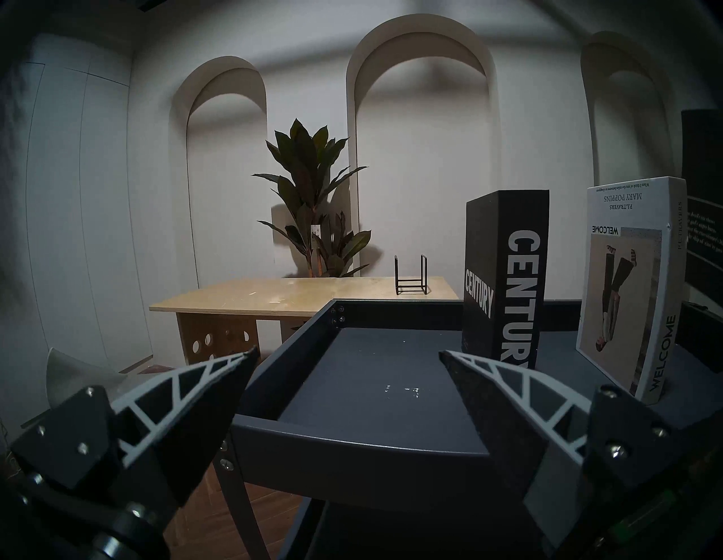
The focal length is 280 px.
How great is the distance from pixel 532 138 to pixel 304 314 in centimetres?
139.1

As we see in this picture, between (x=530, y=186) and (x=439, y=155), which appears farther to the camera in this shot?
(x=439, y=155)

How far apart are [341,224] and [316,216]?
18.0 cm

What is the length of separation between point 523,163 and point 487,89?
0.51m

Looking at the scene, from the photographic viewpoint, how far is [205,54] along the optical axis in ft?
4.97

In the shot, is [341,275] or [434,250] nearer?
[341,275]

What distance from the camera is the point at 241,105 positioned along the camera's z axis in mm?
1719

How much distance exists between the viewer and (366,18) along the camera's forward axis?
4.265 ft

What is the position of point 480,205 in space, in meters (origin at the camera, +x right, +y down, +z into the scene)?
(0.139, -0.082, 0.298)

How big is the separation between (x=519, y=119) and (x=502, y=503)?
1624mm

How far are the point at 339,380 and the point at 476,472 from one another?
21.3 cm

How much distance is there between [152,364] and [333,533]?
7.765ft

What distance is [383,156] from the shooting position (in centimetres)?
160.2

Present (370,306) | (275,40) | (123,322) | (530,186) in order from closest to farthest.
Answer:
(370,306) → (530,186) → (275,40) → (123,322)

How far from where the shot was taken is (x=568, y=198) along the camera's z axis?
125.8cm

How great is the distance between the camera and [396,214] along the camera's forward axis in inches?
64.80

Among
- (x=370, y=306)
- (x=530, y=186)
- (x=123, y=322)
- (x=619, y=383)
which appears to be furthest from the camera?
(x=123, y=322)

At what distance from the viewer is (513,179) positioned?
1.31 m

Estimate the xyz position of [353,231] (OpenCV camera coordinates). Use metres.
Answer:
(-0.012, -0.275, 1.584)

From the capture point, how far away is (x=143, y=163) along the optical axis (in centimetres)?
173.9

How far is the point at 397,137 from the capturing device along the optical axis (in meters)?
1.56

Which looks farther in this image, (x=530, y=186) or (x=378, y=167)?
(x=378, y=167)

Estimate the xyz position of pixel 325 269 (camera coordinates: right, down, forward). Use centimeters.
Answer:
(-16.6, -5.2, 151.0)
